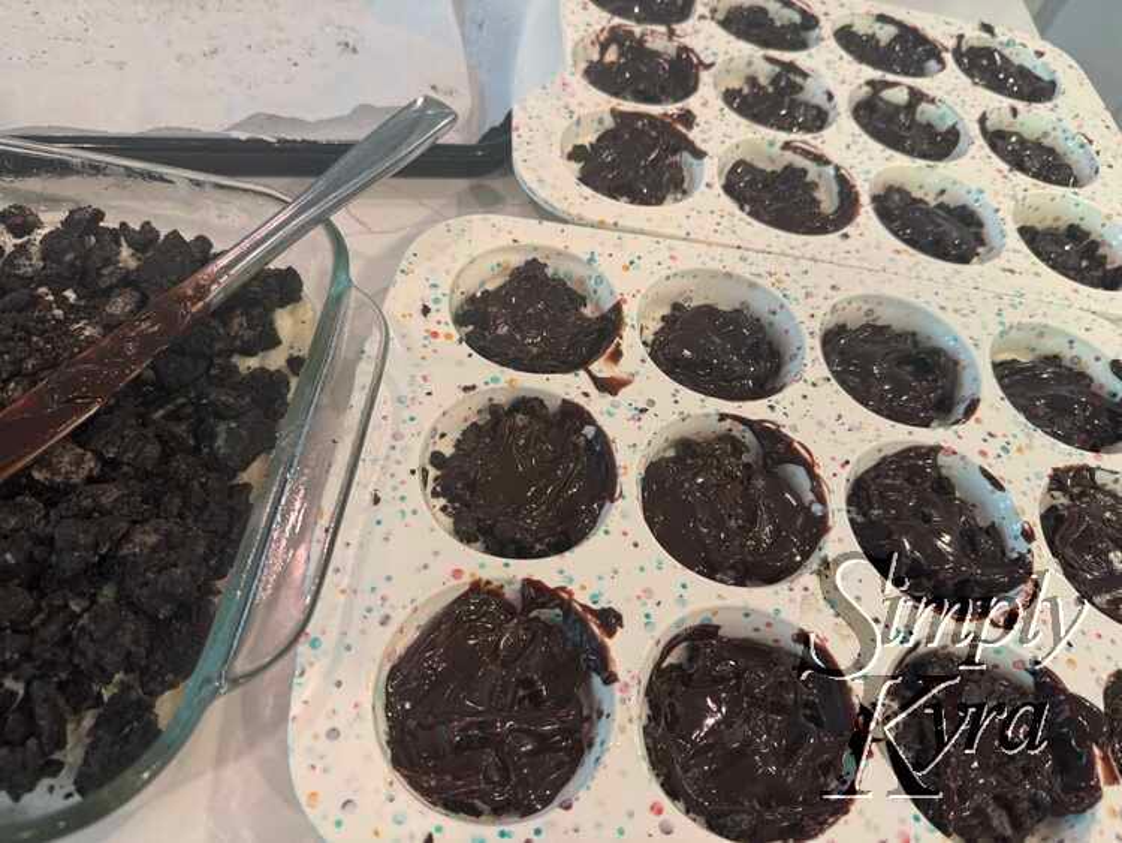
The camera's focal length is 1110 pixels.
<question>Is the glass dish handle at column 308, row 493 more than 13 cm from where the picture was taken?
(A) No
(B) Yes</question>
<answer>B</answer>
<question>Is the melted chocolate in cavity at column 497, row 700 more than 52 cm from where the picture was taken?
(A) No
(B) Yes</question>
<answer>A</answer>
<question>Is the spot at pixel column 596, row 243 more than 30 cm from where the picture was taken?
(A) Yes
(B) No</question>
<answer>A</answer>
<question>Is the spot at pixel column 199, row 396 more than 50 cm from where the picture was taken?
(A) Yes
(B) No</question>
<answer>B</answer>
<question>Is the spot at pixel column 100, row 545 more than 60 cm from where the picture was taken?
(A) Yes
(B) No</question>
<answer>B</answer>
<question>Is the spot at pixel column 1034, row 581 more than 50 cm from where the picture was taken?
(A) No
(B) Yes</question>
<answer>A</answer>
